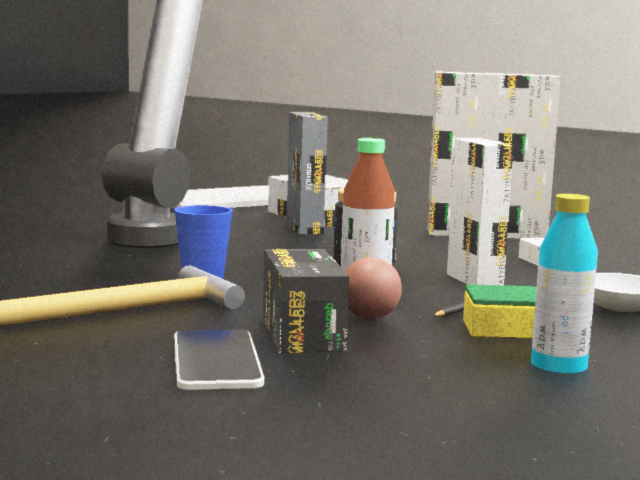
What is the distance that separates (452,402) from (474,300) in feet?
0.660

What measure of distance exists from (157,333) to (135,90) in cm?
446.5

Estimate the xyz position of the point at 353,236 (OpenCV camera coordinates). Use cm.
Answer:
(3.8, -0.4, 112.5)

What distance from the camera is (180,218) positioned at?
1.196 meters

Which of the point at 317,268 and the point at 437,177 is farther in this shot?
the point at 437,177

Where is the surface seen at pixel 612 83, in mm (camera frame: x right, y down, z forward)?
(1086, -581, 3700)

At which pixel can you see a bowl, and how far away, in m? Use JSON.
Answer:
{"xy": [616, 298], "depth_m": 1.118}

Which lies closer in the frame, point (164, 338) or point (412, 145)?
point (164, 338)

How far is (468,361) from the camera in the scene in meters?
0.946

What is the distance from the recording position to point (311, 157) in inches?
59.80

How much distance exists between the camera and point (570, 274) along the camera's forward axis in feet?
2.966

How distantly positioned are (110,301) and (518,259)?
0.613 metres

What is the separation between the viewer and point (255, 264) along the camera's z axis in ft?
4.347

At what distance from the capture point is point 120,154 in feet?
4.649

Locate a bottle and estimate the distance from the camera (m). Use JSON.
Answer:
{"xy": [368, 207], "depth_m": 1.113}

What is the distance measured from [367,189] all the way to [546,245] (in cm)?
25.6

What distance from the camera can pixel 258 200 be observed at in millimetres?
1780

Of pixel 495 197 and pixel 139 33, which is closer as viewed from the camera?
pixel 495 197

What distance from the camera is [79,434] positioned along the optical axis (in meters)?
0.744
